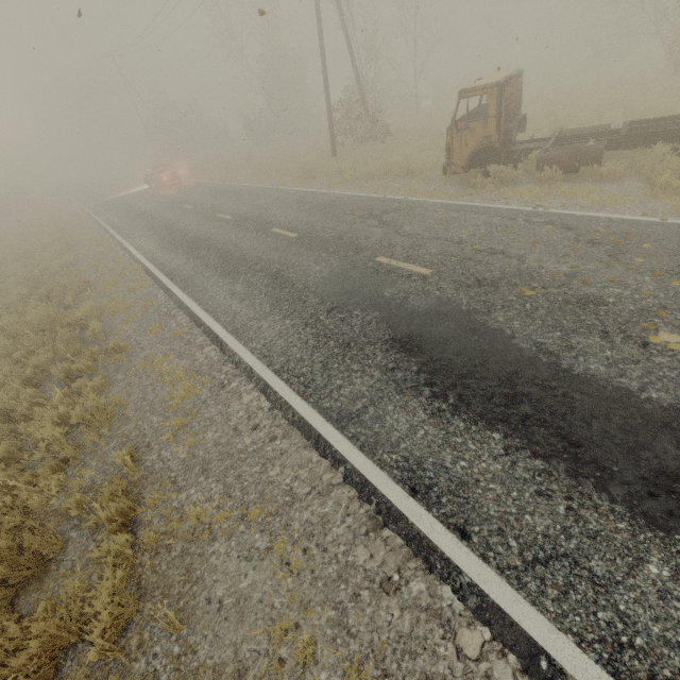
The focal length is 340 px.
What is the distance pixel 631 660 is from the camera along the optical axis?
2.27m

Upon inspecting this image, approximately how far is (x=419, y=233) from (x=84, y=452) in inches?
312

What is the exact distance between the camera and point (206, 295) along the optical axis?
335 inches

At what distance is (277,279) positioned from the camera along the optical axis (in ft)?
26.6

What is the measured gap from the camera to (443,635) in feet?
8.87

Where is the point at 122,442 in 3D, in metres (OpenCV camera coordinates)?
(-3.42, 1.61, 5.35)

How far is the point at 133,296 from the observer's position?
10.2 m

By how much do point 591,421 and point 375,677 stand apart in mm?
3065

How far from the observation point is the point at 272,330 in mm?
6477

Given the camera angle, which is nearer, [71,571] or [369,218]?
[71,571]

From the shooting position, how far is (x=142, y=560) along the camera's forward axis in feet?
12.4

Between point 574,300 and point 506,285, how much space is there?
1.01 m

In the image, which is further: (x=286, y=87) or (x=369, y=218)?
(x=286, y=87)

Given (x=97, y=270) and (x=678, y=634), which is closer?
(x=678, y=634)

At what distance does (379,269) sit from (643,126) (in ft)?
29.1

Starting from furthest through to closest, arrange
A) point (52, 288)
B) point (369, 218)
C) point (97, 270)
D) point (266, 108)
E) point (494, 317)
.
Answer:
point (266, 108)
point (97, 270)
point (52, 288)
point (369, 218)
point (494, 317)

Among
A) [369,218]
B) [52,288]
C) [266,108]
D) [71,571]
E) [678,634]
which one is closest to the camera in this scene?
[678,634]

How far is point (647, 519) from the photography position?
9.19ft

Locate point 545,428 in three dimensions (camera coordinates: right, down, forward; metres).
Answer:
(2.18, 0.94, 3.61)

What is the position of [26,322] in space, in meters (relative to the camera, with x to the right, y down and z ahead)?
(-9.52, -0.53, 10.31)

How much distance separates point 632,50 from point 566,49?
464 cm

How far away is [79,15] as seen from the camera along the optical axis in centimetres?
335
